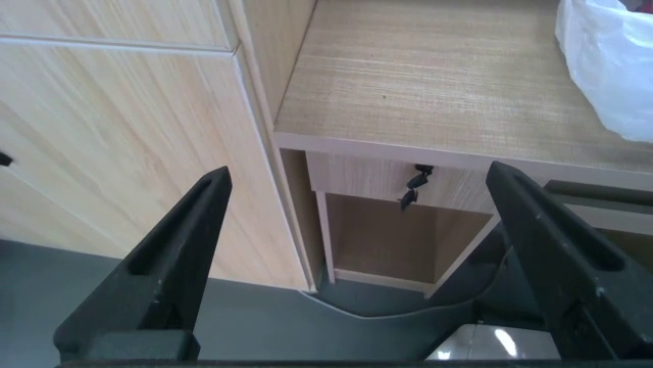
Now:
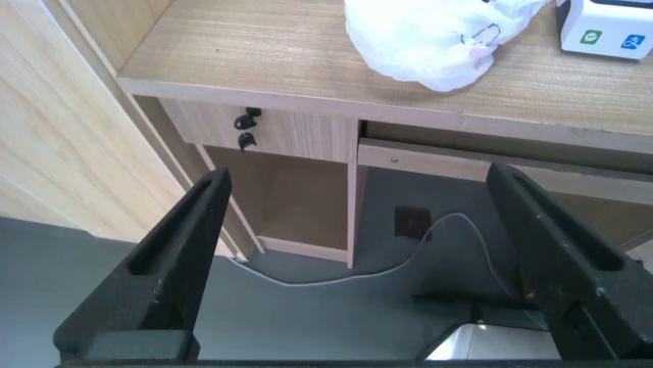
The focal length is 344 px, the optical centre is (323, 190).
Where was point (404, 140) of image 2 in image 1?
[585, 195]
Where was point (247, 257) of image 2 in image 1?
[317, 287]
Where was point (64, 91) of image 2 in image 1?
[205, 145]
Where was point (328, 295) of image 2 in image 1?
[407, 329]
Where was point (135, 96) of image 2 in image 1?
[282, 149]
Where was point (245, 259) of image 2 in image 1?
[315, 290]
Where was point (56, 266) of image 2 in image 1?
hidden
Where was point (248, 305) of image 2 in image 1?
[323, 341]
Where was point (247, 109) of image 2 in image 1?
[417, 166]
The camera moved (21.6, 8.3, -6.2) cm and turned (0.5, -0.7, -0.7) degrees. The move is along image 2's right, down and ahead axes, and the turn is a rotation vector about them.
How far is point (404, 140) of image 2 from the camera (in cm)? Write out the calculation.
Match in image 1: (585, 195)
Lens distortion: small
Without the rotation = (585, 195) rotated by (-0.5, 0.7, 0.7) degrees = (592, 201)
Shift in x = 592 - 404 = 188 px
Pixels from centre = 592 - 323 = 269 px
Depth = (focal length × move right - pixels from centre × move ahead) / shift = (344 × 21.6 - 269 × (-6.2)) / 188 = (7430.4 - (-1667.8)) / 188 = 9098.2 / 188 = 48.4 cm
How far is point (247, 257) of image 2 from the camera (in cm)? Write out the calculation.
Match in image 1: (317, 287)
Lens distortion: small
Without the rotation = (317, 287) rotated by (-0.5, 0.7, 0.7) degrees = (320, 290)
Shift in x = 320 - 247 = 73 px
Pixels from centre = 320 - 323 = -3 px
Depth = (focal length × move right - pixels from centre × move ahead) / shift = (344 × 21.6 - (-3) × (-6.2)) / 73 = (7430.4 - 18.6) / 73 = 7411.8 / 73 = 101.5 cm
